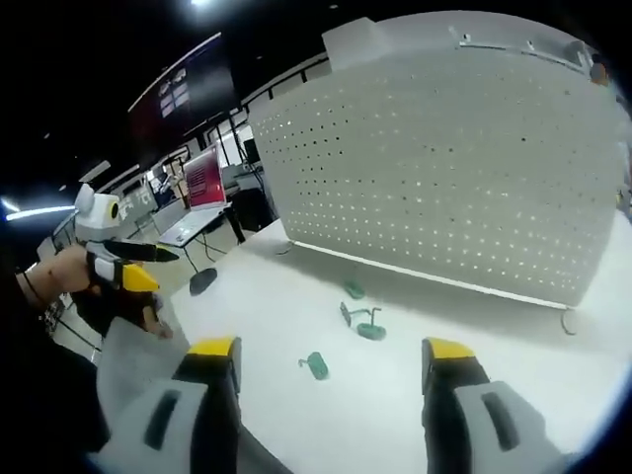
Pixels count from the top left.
How much distance separates the camera from the hook at 369,327? Roughly is fine. I'd estimate 30 cm.
The pegboard at 444,178: more than 15 cm from the lens or not? (yes/no) Yes
Quick one: the spot at pixel 425,299 nearer the lens than the spot at pixel 418,101? (yes/no) No
